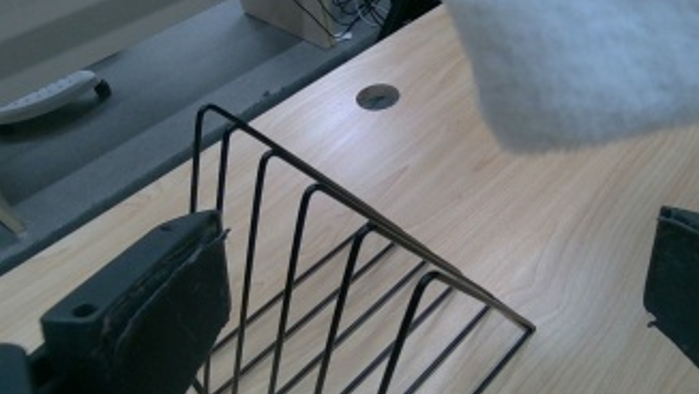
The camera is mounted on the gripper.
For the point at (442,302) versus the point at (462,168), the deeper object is the point at (462,168).
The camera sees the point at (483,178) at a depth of 16.3 inches.
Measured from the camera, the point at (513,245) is 14.3 inches away.
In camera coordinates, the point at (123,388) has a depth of 2.5 inches.
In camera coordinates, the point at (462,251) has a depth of 14.4 inches.
